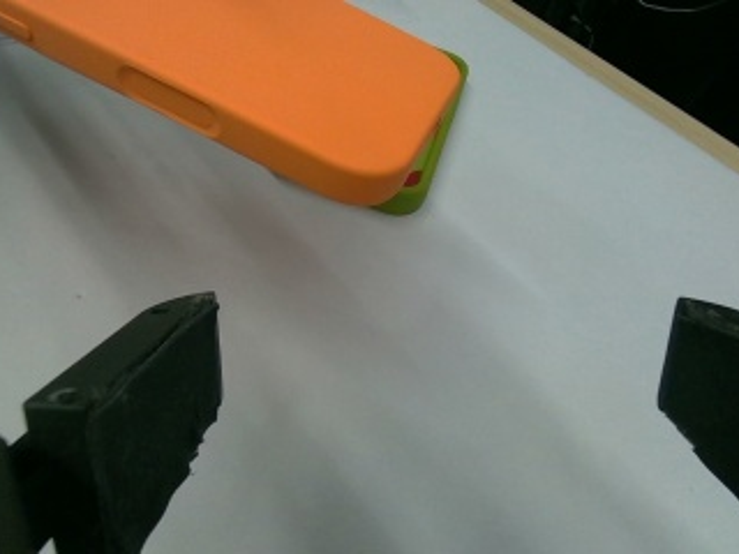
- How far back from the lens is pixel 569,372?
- 19.7 cm
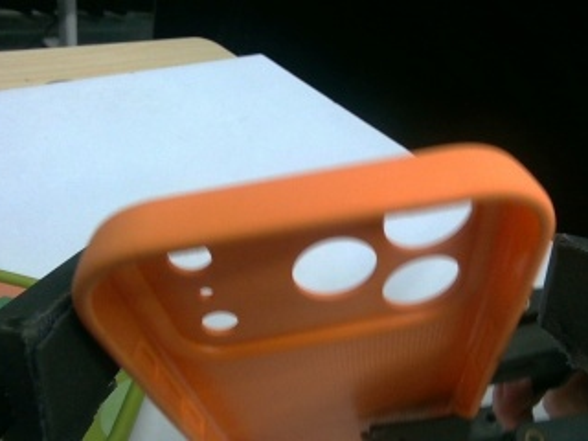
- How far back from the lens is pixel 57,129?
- 30.2 cm
